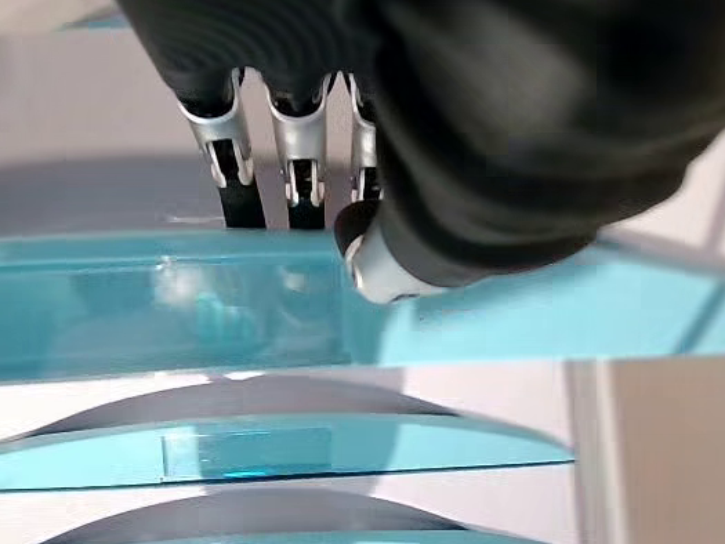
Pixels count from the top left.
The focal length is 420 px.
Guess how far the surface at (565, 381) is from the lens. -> 24.7 cm
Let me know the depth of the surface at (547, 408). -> 24.2 cm
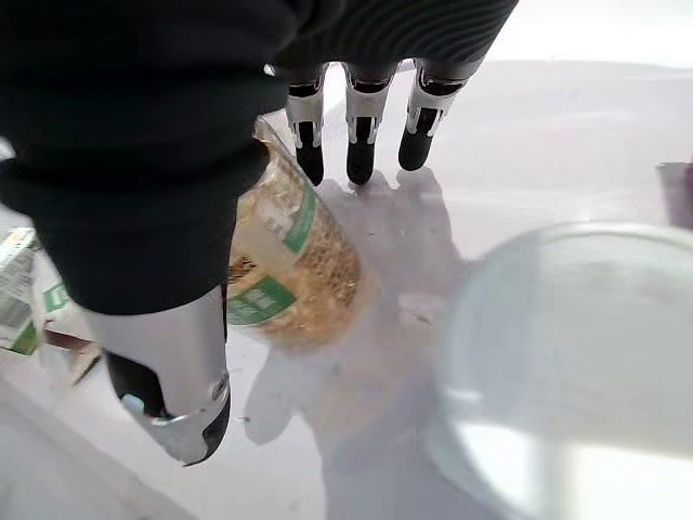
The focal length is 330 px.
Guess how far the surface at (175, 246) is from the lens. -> 5.3 cm
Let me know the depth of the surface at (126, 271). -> 5.1 cm
